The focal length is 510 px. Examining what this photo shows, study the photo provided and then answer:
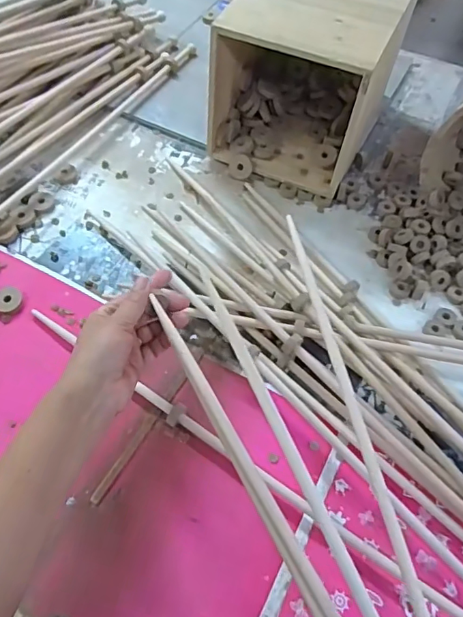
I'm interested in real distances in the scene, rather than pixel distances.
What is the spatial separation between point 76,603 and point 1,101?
652mm

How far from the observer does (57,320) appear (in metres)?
0.600

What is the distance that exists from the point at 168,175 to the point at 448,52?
5.553 feet

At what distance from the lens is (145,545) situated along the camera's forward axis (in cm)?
47.2

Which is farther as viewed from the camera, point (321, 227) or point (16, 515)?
point (321, 227)

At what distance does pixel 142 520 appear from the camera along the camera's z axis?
48.5 centimetres

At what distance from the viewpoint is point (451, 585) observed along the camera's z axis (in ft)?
1.560

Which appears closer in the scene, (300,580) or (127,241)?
(300,580)

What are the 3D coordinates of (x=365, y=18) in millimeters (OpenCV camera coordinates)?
(158, -344, 609)

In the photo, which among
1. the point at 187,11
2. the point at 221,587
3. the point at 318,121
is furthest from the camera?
the point at 187,11

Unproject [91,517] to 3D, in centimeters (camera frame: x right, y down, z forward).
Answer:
(-13.5, 20.1, 48.3)

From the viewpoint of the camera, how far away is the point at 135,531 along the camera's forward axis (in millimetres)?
479

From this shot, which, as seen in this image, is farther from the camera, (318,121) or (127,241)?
(318,121)

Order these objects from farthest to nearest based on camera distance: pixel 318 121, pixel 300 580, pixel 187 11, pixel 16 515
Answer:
pixel 187 11, pixel 318 121, pixel 300 580, pixel 16 515

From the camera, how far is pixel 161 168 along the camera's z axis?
0.753 meters

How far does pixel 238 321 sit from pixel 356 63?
31.8 centimetres

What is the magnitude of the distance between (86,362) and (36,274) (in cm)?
26.4

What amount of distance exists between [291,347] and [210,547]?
8.42 inches

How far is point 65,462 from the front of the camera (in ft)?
1.249

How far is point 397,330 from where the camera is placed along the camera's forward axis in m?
0.608

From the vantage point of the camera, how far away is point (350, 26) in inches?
23.72

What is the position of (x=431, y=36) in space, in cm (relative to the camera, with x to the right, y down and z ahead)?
(77.0, -105.4, 199.9)

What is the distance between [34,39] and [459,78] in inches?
28.01
